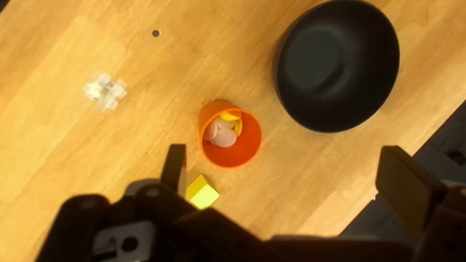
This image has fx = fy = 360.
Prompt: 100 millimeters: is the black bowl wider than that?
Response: Yes

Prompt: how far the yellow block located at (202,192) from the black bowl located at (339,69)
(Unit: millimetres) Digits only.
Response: 265

